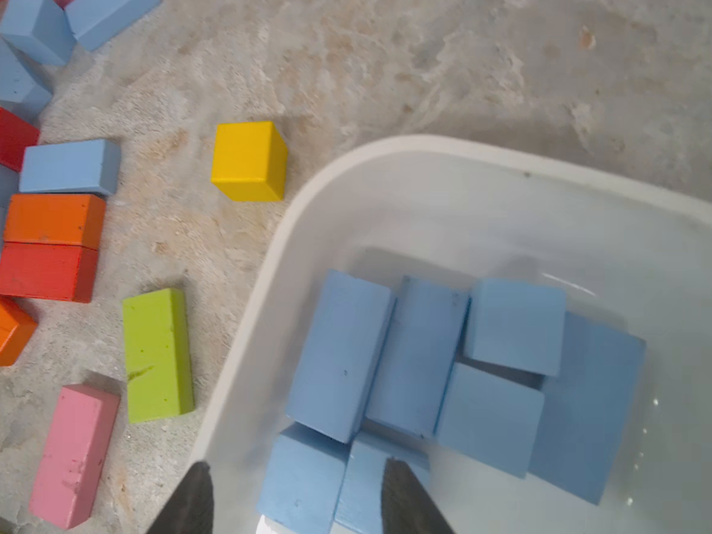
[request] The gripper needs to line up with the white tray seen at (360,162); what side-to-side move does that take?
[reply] 2.2 centimetres to the right
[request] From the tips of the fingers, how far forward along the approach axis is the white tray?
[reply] about 8.4 centimetres
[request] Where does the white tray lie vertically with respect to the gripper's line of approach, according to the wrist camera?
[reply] 4.7 centimetres up
